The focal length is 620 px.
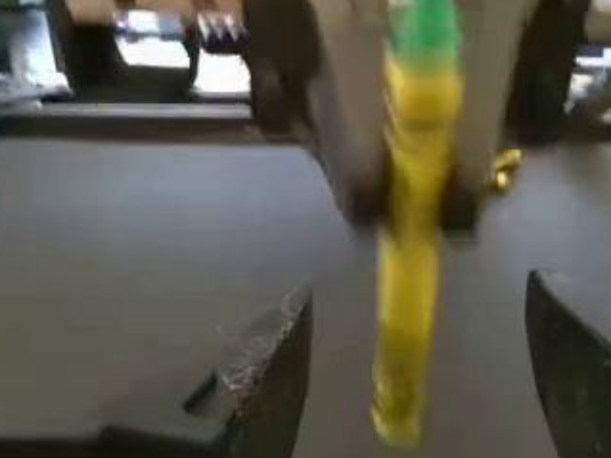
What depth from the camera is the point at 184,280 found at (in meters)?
0.348

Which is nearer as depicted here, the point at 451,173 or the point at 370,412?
the point at 451,173

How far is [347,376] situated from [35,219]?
23.7 cm

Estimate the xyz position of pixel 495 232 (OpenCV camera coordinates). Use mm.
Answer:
(119, 2, 381)

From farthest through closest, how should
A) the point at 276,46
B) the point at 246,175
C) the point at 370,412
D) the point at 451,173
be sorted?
the point at 246,175, the point at 370,412, the point at 276,46, the point at 451,173

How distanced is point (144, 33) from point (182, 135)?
1.179ft

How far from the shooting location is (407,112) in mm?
82

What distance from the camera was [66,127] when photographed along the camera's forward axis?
20.59 inches

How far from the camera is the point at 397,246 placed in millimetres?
95

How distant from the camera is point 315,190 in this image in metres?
0.432

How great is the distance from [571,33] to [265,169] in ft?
1.122

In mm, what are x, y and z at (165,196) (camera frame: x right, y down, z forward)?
(-94, -23, 427)

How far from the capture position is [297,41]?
0.134 meters

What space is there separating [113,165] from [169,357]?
218mm

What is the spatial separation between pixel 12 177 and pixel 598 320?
0.450 metres

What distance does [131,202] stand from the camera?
0.423m

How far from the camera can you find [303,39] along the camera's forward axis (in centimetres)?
13.0

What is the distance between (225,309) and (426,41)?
263mm

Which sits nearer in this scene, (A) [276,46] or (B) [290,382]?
(B) [290,382]

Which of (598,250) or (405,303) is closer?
(405,303)

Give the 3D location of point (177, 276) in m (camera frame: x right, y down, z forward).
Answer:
(-0.070, 0.026, 0.350)

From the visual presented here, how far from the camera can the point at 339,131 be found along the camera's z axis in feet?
0.336

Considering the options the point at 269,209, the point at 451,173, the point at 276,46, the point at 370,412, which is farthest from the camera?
the point at 269,209
